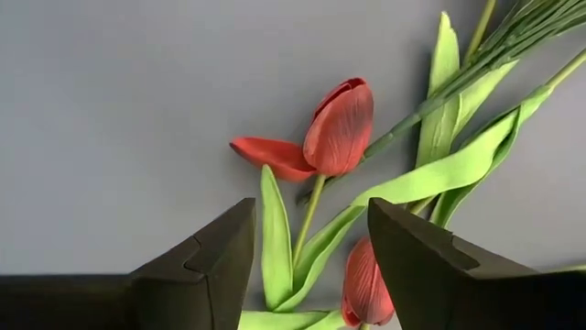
[request] What move do the gripper fingers need, in their own frame, to reach the red bud near (341, 127)? (Unit: cm)
[reply] right: 1.2 cm, up: 2.2 cm, forward: 3.9 cm
